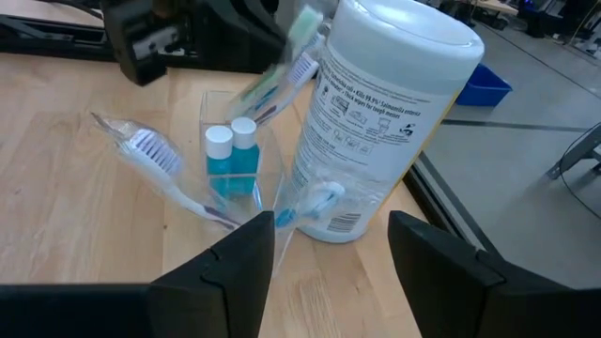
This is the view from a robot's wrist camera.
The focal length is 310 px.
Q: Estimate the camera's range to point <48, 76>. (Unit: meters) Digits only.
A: 0.393
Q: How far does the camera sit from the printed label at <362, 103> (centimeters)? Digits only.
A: 20.3
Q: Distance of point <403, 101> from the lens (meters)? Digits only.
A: 0.195
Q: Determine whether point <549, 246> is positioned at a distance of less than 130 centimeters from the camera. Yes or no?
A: no
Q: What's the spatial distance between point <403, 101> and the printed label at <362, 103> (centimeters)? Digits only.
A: 2.6
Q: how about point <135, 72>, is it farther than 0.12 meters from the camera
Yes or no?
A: yes
